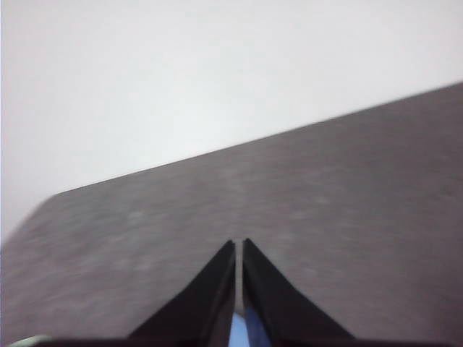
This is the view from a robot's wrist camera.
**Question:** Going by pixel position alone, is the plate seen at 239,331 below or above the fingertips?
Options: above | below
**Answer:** below

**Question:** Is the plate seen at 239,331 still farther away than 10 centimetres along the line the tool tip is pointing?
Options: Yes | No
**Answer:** Yes

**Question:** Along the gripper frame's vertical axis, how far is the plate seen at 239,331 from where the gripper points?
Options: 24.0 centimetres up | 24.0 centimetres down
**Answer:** 24.0 centimetres down

